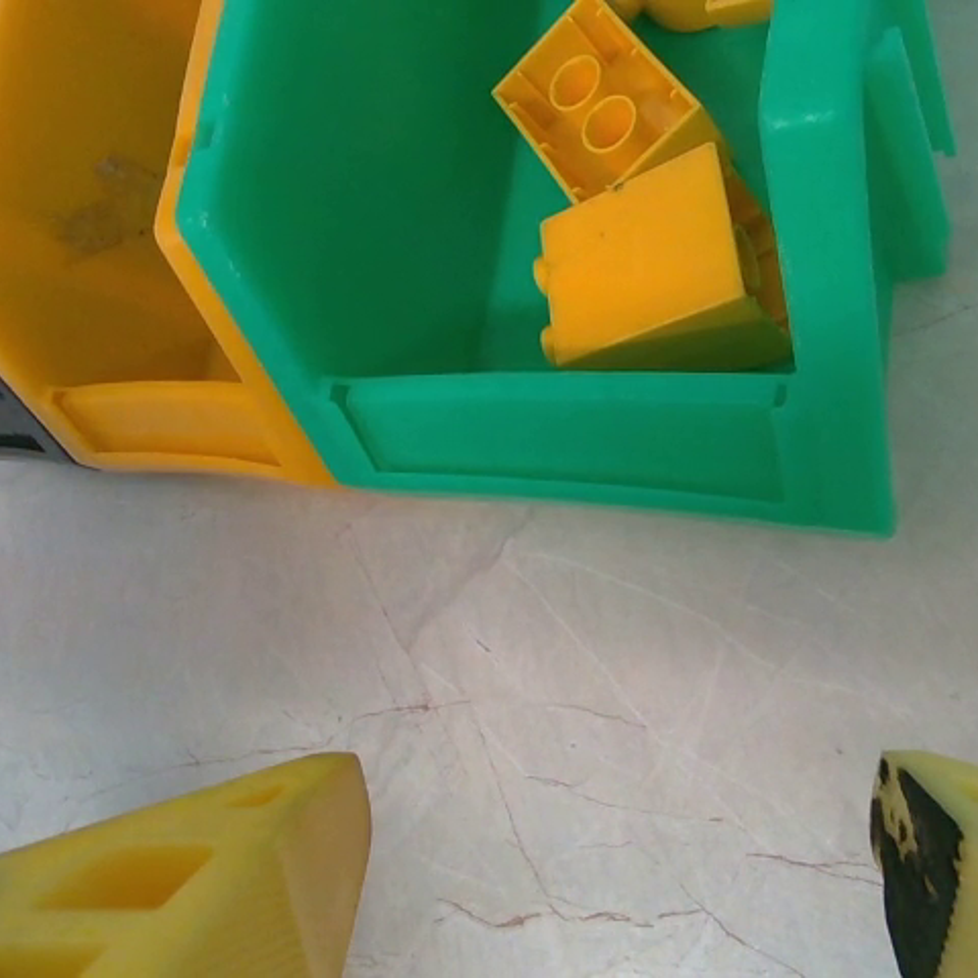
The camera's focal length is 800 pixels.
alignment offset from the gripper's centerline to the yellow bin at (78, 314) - Left: 15.8 cm and up: 1.6 cm.
